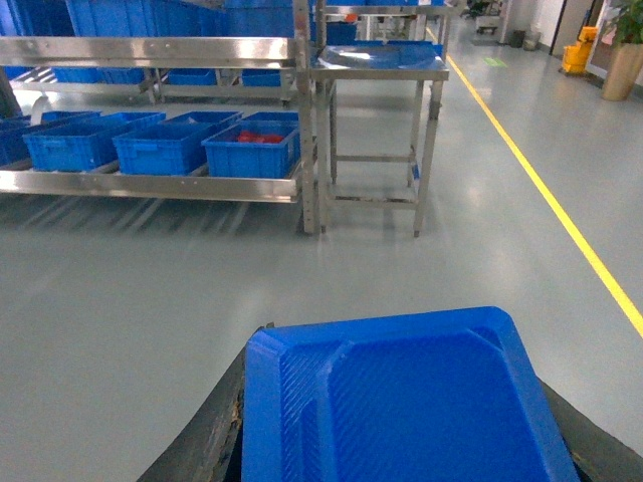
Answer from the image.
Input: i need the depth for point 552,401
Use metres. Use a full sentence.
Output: In camera coordinates, point 552,401 has a depth of 0.069 m.
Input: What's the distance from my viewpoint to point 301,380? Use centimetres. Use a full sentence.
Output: Point 301,380 lies at roughly 6.4 cm from the camera.
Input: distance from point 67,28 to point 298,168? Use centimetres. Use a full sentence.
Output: Between point 67,28 and point 298,168, the distance is 110.1 cm.
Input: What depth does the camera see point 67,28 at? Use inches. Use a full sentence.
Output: Point 67,28 appears at a camera distance of 65.5 in.
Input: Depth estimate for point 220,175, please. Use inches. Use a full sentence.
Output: From where the picture was taken, point 220,175 is about 69.6 in away.
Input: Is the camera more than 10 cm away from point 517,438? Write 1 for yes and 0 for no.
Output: 0
